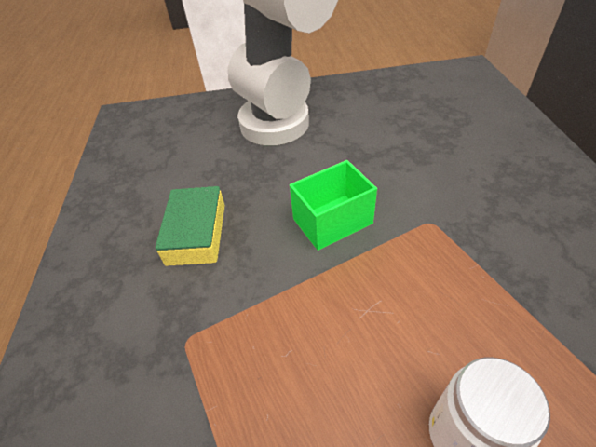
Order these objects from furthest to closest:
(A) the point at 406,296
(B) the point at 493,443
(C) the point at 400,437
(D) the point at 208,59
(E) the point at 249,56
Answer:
(D) the point at 208,59 > (E) the point at 249,56 > (A) the point at 406,296 > (C) the point at 400,437 > (B) the point at 493,443

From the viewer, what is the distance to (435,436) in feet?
1.110

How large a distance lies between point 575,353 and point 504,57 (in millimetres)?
1942

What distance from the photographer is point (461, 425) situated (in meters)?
0.285

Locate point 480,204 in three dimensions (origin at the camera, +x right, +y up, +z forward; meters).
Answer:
(0.260, 0.027, 0.549)

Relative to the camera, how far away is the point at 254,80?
1.966ft

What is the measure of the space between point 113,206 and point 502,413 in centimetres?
56.4

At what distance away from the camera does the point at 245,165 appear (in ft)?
2.113

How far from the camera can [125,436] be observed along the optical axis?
378 mm

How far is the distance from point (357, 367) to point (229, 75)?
499 millimetres

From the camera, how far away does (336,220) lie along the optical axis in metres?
0.491

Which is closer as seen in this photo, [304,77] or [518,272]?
[518,272]

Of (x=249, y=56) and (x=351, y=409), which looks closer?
(x=351, y=409)

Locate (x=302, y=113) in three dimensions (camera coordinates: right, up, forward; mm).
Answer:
(7, 192, 674)

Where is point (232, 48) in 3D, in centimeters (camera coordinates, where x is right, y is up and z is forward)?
(-23.6, 62.7, 138.9)

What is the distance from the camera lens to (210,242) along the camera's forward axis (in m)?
0.486

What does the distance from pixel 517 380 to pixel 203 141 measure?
59.2cm

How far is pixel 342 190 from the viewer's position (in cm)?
56.4

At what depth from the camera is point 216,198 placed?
1.763 ft

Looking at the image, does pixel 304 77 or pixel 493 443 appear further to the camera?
pixel 304 77

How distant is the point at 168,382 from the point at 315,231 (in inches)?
9.40

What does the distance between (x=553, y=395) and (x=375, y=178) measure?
1.153ft

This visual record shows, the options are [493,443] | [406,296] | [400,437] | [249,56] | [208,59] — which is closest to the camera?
[493,443]
